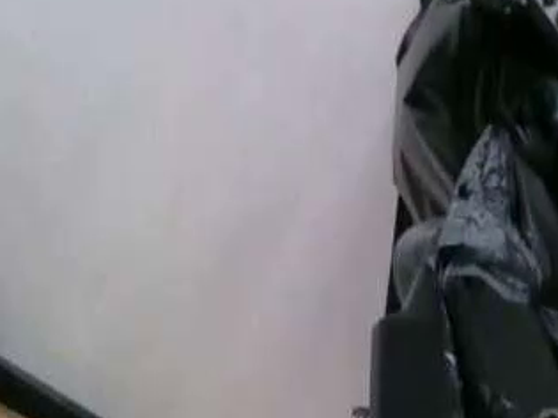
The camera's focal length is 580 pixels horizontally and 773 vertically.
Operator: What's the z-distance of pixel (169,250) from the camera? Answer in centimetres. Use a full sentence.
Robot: The camera's distance to pixel (169,250) comes out to 59.9 cm.
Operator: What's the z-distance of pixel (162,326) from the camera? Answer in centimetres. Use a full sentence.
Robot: The camera's distance to pixel (162,326) comes out to 61.2 cm.
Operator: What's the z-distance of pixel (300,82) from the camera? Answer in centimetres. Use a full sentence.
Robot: The camera's distance to pixel (300,82) comes out to 50.0 cm.
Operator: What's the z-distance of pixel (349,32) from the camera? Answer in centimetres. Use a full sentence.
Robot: The camera's distance to pixel (349,32) comes out to 47.0 cm.
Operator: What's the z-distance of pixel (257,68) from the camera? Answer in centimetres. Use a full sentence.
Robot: The camera's distance to pixel (257,68) comes out to 52.4 cm.
